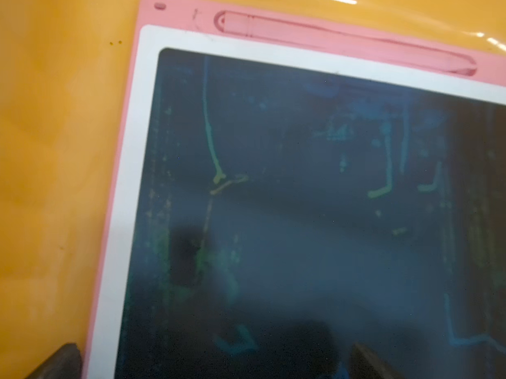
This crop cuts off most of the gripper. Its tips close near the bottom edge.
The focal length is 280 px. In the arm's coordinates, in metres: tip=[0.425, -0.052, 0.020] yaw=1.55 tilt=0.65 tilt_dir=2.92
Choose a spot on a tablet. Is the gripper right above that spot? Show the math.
Tablet: pixel (328, 213)
Spot straight below the gripper: (216, 357)
Offset right in the image ≈ 0.043 m
Offset up in the image ≈ 0.049 m
Image right, in the arm's axes = (cos(yaw), sin(yaw)) = (cos(1.55), sin(1.55)) = (0.021, 1.000)
Image up, in the arm's axes = (-sin(yaw), cos(yaw)) = (-1.000, 0.021)
Move = offset right × image right + offset up × image up = 0.043 × (0.021, 1.000) + 0.049 × (-1.000, 0.021) = (-0.048, 0.044) m
Goal = tip + move = (0.425, -0.052) + (-0.048, 0.044) = (0.377, -0.008) m
Length of the move = √((-0.048)² + 0.044²) = 0.065 m
Lined up (within 0.02 m)? 0.065 ≥ 0.02, so no
